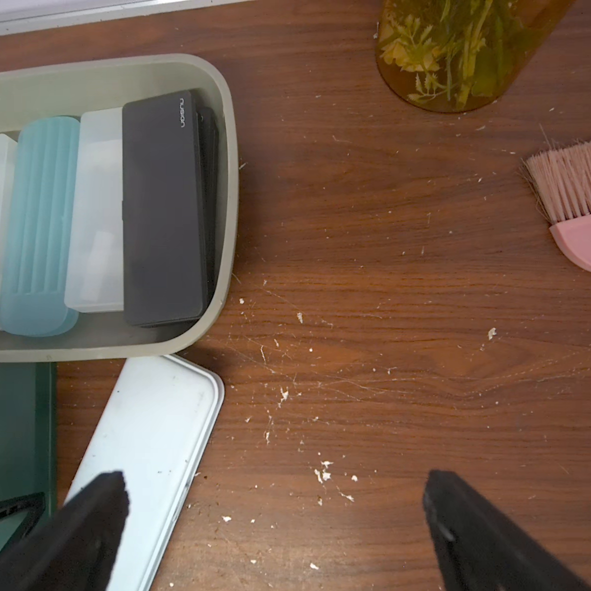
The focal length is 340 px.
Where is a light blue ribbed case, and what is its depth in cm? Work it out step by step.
Location: (34, 313)
Endpoints: (38, 336), (40, 119)
Size in the image = sqrt((40 - 38)^2 + (336 - 119)^2) = 217 px
True size ≈ 22.2 cm
Distance = focal length * true size / size in the image = 340 * 22.2 / 217 = 34.8 cm
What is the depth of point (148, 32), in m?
0.415
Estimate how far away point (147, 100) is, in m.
0.324
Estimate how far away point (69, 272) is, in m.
0.328
